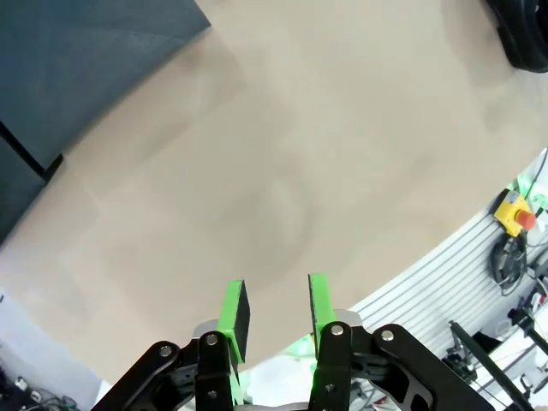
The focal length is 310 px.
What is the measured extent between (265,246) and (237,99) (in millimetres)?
177

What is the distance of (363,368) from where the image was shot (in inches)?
3.78

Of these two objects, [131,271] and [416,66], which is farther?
[131,271]

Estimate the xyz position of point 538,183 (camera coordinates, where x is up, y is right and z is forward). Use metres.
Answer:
(0.063, 0.623, 0.543)

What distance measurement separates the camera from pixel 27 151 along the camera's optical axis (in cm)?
23.3

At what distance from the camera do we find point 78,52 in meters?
0.206

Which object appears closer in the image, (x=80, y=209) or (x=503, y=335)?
(x=80, y=209)

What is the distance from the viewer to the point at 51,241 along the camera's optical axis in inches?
13.19

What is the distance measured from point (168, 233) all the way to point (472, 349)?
24.93 inches

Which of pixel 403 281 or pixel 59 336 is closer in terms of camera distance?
pixel 59 336

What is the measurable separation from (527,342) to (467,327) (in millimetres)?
252

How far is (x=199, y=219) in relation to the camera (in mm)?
356

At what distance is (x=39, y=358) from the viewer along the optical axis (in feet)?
4.900

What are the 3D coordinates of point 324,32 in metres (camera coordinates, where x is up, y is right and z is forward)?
(0.194, 0.054, 0.300)

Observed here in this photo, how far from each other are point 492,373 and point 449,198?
0.388 meters

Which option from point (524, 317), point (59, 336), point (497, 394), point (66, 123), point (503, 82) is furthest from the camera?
point (497, 394)

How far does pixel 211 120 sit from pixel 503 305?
934 millimetres

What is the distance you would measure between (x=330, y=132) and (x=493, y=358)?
846 millimetres

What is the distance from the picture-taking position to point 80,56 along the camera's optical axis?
208 mm

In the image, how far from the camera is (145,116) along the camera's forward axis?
1.003 ft

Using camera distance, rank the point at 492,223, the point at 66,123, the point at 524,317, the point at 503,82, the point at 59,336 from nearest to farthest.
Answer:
the point at 66,123 < the point at 503,82 < the point at 59,336 < the point at 492,223 < the point at 524,317

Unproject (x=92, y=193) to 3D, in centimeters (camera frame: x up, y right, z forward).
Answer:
(2.0, -21.6, 32.4)

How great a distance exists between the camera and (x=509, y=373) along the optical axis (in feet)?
2.311
